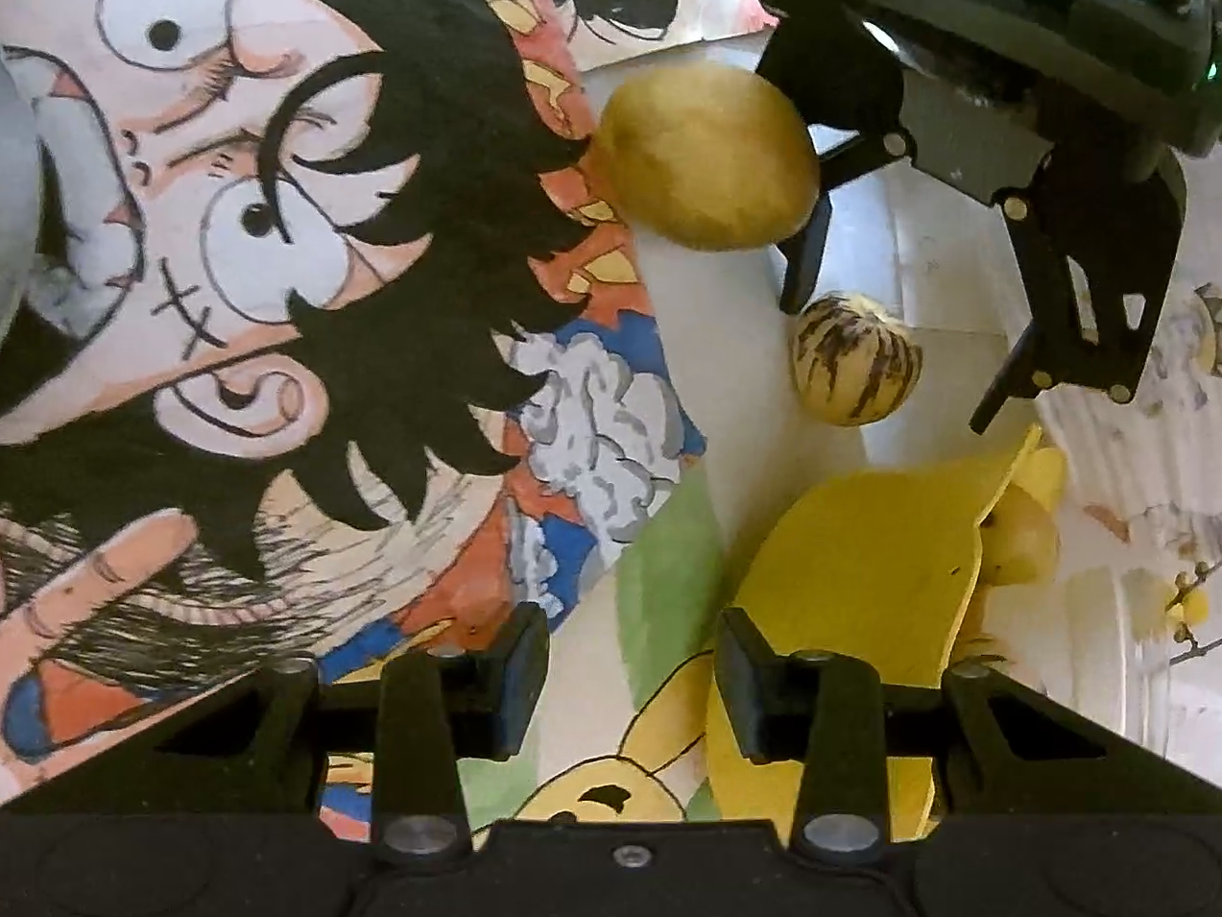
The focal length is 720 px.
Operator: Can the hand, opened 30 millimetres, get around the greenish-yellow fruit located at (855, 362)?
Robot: no
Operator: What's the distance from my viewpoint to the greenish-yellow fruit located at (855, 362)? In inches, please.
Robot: approx. 9.9 inches
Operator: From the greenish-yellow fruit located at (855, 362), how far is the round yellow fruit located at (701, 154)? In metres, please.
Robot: approx. 0.113 metres
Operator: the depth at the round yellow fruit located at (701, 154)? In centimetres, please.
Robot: approx. 16.8 centimetres
